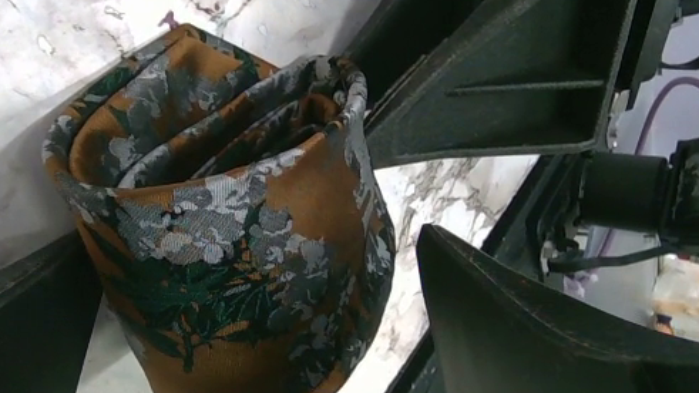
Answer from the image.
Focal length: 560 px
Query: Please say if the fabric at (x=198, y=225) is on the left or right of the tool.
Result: The fabric at (x=198, y=225) is positioned to the gripper's left.
